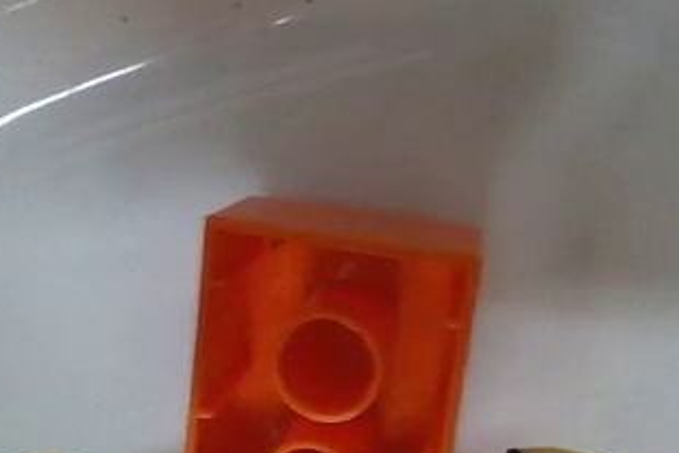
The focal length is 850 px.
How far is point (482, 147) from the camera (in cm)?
11.2
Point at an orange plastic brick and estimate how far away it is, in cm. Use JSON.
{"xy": [336, 310], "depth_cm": 9.6}
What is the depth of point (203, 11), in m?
0.115
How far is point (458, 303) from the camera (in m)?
0.095
